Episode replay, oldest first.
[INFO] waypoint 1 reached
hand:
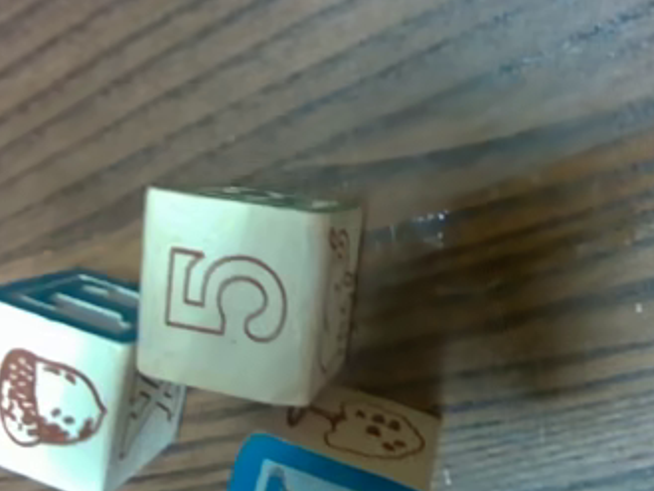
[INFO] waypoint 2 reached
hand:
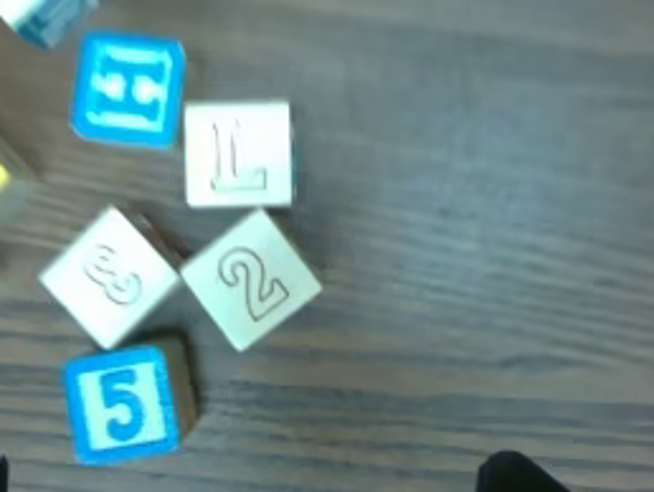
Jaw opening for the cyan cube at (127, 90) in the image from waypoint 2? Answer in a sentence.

It's about 31 millimeters across.

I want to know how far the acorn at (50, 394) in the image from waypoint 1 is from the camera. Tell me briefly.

Somewhere near 110 millimeters.

